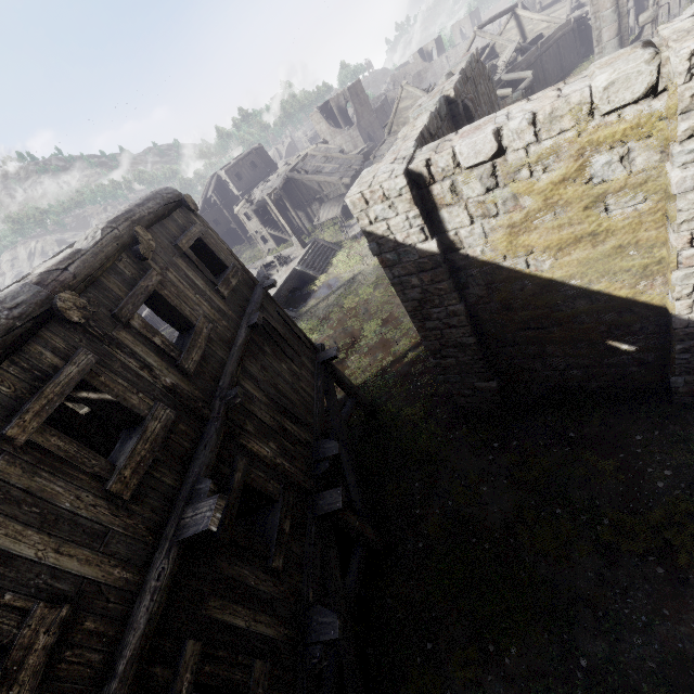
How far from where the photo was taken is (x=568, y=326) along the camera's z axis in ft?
23.8

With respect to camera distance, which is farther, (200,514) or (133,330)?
(133,330)

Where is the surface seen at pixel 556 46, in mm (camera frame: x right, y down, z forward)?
(17130, -24566, 28328)

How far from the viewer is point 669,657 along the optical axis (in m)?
4.97

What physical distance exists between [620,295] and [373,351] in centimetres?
1127

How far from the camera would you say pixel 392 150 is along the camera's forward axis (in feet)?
24.9

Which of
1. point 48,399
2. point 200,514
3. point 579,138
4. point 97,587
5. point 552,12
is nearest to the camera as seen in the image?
point 97,587

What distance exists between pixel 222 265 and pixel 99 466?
5288mm

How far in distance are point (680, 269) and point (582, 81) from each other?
10.5 ft

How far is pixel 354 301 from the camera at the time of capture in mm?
20547

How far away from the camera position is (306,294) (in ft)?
82.2

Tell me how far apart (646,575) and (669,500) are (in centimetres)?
135

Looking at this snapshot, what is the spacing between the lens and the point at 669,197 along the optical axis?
487cm

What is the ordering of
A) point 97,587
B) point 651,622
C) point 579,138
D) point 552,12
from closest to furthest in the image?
point 97,587 → point 579,138 → point 651,622 → point 552,12

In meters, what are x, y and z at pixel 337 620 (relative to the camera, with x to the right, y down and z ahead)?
(-0.14, 4.09, 5.19)

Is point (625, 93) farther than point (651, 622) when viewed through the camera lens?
No

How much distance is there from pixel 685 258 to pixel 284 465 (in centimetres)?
746

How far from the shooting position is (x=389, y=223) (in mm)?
6734

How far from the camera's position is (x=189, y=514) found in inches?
171

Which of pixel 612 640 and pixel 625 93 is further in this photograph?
pixel 612 640

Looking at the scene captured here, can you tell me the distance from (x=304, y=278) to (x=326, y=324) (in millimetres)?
7510

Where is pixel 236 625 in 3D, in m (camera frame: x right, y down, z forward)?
(-1.42, 3.60, 4.49)

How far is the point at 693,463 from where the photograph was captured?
6430mm
